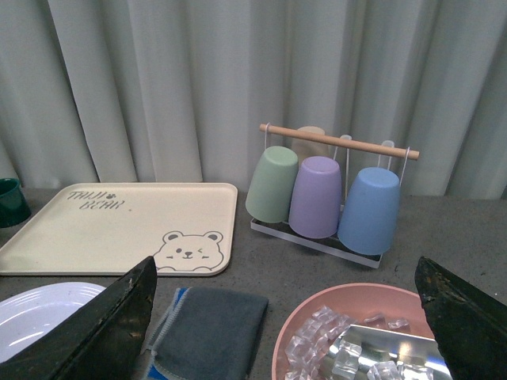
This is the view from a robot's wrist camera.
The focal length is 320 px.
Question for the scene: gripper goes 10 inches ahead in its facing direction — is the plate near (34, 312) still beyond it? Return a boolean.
False
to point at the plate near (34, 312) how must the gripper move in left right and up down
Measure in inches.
11.4 inches left / 10.3 inches down.
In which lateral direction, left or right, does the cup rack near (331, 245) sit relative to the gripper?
Right.
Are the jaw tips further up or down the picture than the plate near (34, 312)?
Up.
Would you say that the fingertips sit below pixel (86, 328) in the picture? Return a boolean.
False.
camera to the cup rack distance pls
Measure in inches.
19.9 inches.
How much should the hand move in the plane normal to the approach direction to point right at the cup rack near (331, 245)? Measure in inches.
4.5 inches right / 10.1 inches down.
